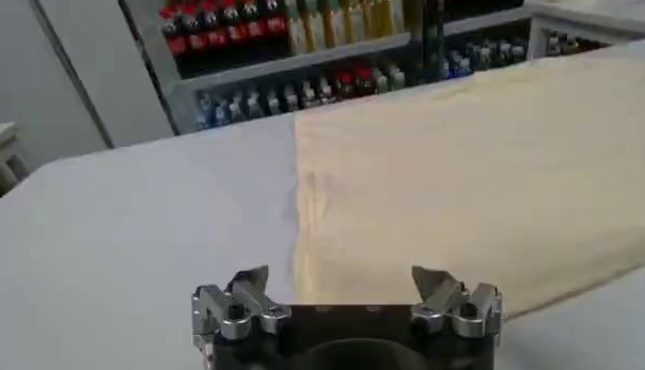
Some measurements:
| range to the point at (587, 199) | 32 cm |
| the point at (354, 135) depth from viewpoint | 51 cm |
| 3D dist the point at (354, 135) to the point at (125, 293) | 34 cm |
| closest between the point at (247, 90) and the point at (258, 146) | The point at (258, 146) |
| the point at (217, 16) depth (from camera) | 121 cm |
| the point at (125, 293) depth value | 32 cm |
| the point at (213, 263) distance from viewpoint | 33 cm |
